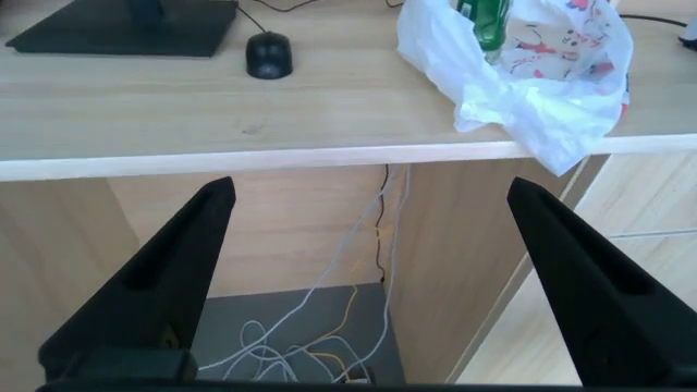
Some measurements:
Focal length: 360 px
hey which is further back, the point at [139, 36] or the point at [239, 93]
Reply in plain English.
Answer: The point at [139, 36], by depth.
Give the range difference of the table located at [163, 109] relative to the point at [622, 273]. Reply in plain English.
Answer: Around 0.238 metres, I think.
How far is it from the point at [541, 76] over to the table located at [163, 109]? Reply in plain English.
Answer: Around 0.398 metres.
What's the camera depth reading for the point at [258, 22]? Reply in plain English.
Answer: 0.522 metres from the camera.
In this picture, how far from the camera is the point at [541, 76]? Reply in plain English.
Answer: 0.404 metres.
Please report the distance between the lens and the point at [266, 319]. Reply in plain English.
Answer: It's 1.167 metres away.
What distance is the point at [386, 220] from the camera at? Reply in plain English.
Answer: Somewhere near 1.024 metres.
